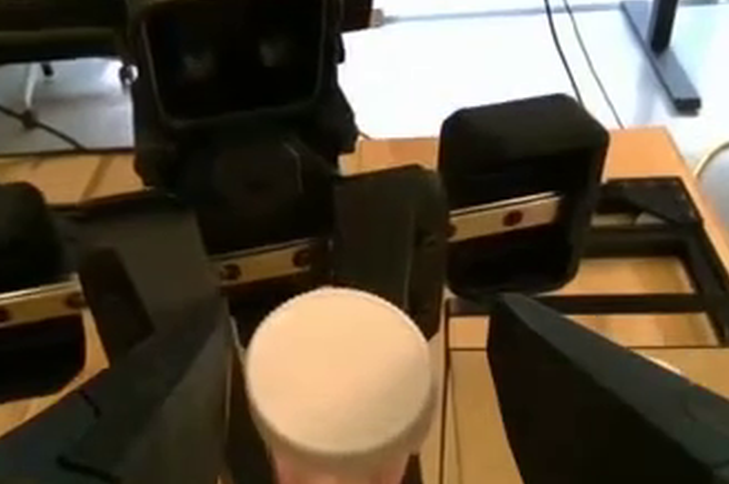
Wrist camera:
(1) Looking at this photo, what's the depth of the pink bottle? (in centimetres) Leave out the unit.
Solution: 9.5
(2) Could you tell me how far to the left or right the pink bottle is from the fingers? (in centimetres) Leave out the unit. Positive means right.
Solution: -0.5
